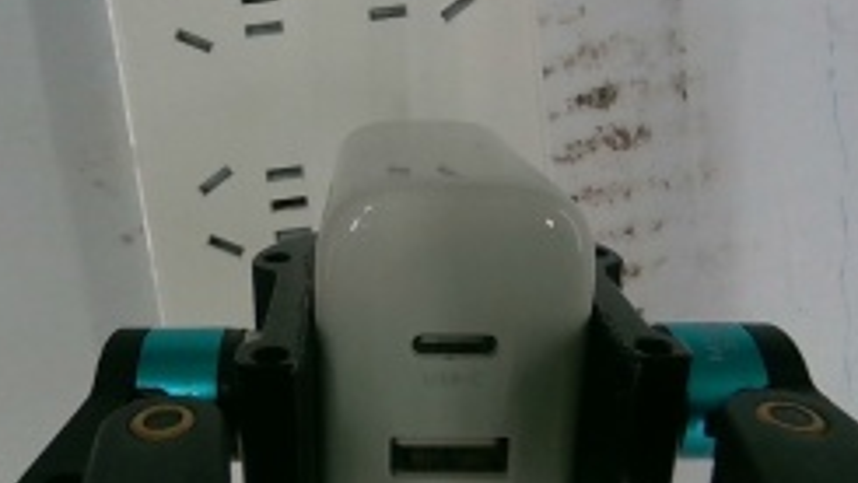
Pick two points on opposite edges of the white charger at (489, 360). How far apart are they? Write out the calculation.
True size ~ 2.9 cm
Endpoints: (323, 360), (583, 360)
Size in pixels = 583 - 323 = 260 px
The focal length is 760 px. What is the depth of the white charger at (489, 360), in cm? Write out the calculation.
Distance = focal length * true size / size in pixels = 760 * 2.9 / 260 = 8.5 cm
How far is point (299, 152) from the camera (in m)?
0.156
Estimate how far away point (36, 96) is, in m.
0.180
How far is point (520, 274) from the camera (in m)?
0.082
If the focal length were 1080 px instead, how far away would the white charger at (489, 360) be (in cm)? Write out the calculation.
Distance = focal length * true size / size in pixels = 1080 * 2.9 / 260 = 12.0 cm
